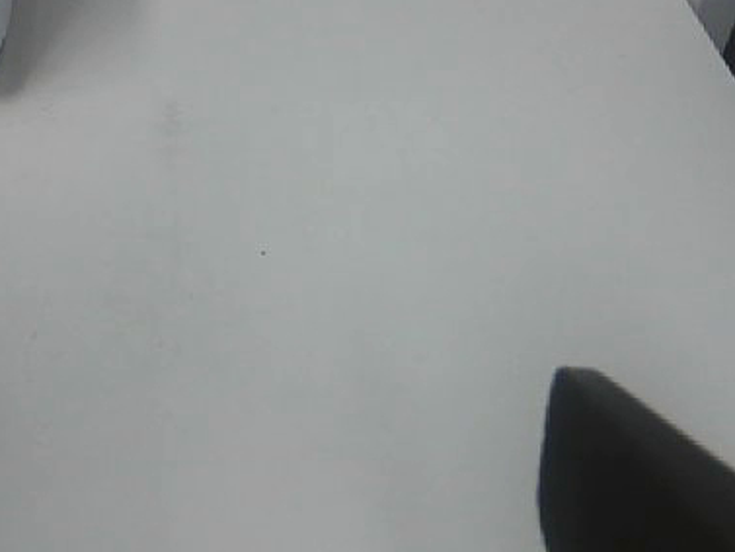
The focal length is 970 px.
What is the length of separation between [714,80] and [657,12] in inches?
2.42

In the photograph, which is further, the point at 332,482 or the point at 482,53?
the point at 482,53

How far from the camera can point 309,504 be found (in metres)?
0.375

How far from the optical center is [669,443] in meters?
0.105

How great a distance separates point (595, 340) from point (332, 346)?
111 millimetres

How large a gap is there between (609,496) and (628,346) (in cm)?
32.9

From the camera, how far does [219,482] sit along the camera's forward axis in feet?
1.242

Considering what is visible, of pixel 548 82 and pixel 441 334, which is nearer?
pixel 441 334

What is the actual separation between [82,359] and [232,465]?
0.267 ft

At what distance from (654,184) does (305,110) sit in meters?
0.177

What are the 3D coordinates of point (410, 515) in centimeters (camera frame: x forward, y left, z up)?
(37.5, -1.5, -8.8)

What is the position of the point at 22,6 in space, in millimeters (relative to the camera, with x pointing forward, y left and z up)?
(553, 205, 159)

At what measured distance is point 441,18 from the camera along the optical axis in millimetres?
561

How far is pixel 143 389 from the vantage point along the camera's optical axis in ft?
1.316

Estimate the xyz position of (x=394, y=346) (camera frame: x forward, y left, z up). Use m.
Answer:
(0.421, -0.011, -0.029)

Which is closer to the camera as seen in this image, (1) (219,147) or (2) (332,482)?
(2) (332,482)

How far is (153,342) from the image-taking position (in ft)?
1.361

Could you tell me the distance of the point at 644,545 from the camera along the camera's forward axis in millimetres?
103

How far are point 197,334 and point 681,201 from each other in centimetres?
23.7

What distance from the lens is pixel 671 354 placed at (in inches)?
16.81

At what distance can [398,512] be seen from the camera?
376 mm
